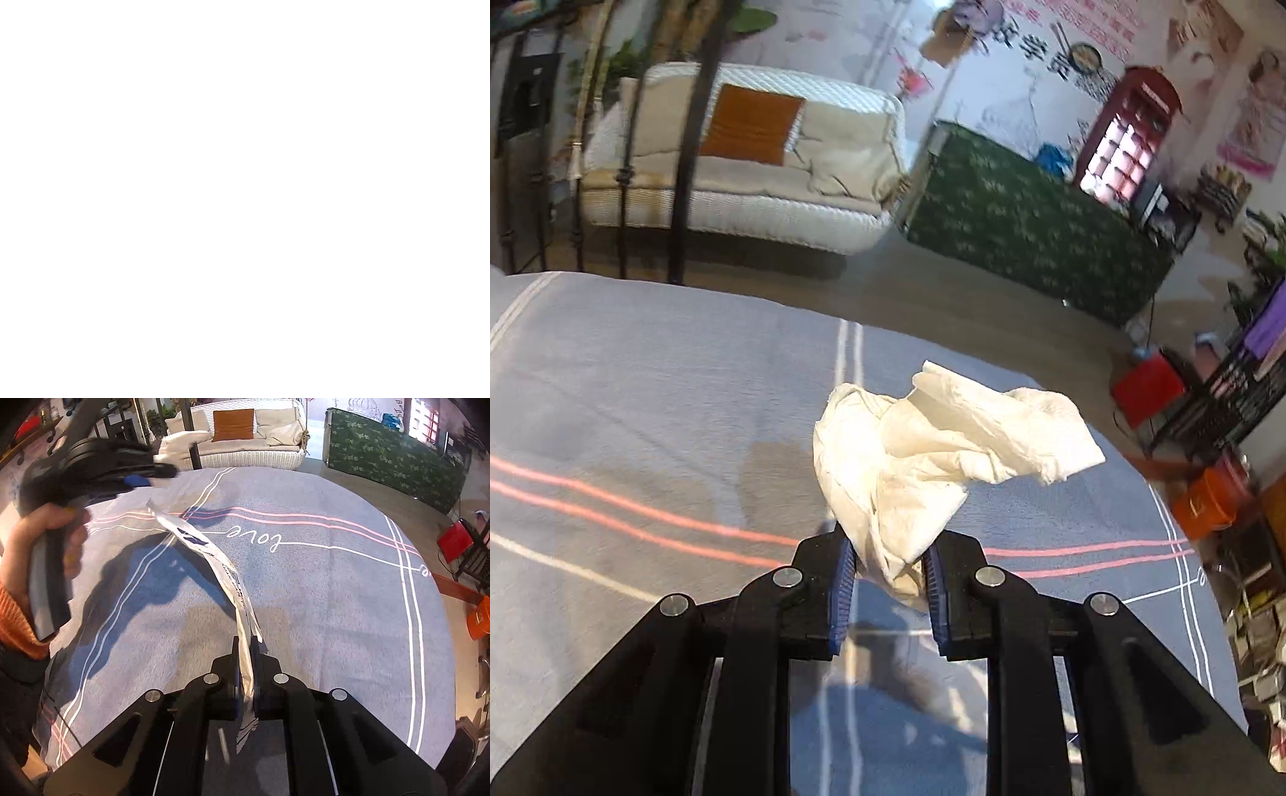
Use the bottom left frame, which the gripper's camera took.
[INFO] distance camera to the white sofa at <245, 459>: 0.998 m.
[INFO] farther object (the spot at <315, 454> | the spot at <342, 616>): The spot at <315, 454>.
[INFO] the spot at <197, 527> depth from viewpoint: 0.240 m.
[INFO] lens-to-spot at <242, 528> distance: 0.227 m.
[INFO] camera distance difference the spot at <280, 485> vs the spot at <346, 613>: 0.130 m.
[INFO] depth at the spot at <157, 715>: 0.051 m.
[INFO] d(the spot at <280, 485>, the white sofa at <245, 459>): 1.007 m.
